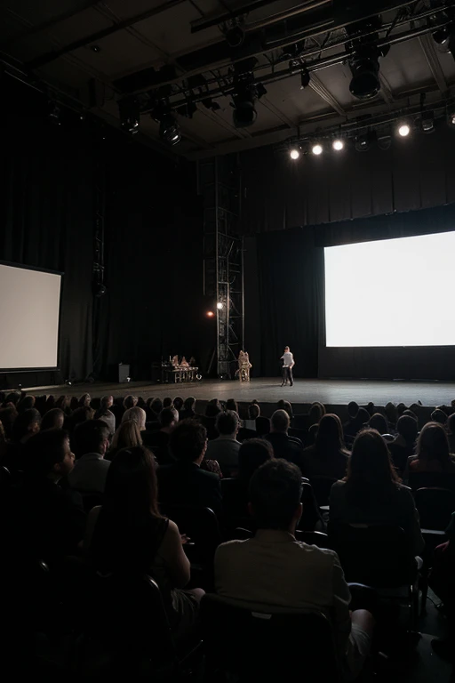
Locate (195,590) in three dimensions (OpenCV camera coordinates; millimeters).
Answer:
(-135, 1038, 2045)

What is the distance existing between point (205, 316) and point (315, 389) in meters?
6.15

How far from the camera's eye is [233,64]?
899cm

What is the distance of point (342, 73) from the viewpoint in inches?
428

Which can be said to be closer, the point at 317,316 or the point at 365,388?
the point at 365,388

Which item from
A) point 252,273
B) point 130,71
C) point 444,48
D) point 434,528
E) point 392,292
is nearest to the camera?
point 434,528

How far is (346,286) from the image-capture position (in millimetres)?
14031

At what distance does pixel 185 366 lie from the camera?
14.3 meters

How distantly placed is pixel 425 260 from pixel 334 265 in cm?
260

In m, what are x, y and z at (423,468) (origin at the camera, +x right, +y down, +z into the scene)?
(1.22, 0.79, 3.05)

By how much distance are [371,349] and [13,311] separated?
9491 mm

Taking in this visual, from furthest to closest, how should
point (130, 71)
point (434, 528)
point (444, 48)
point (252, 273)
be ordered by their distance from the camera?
point (252, 273)
point (130, 71)
point (444, 48)
point (434, 528)

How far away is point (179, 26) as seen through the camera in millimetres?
9273

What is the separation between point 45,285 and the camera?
38.4ft

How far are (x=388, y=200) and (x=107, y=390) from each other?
850cm

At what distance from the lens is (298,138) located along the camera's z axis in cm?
1258

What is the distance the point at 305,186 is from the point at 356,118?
238 cm

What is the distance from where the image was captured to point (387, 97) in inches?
463

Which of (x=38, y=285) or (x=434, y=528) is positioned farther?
(x=38, y=285)

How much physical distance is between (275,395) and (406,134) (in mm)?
6855

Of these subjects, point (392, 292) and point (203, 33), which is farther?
point (392, 292)

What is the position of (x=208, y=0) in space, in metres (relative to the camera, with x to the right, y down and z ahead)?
(-0.33, -5.93, 8.55)

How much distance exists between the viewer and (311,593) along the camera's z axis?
1.42 metres
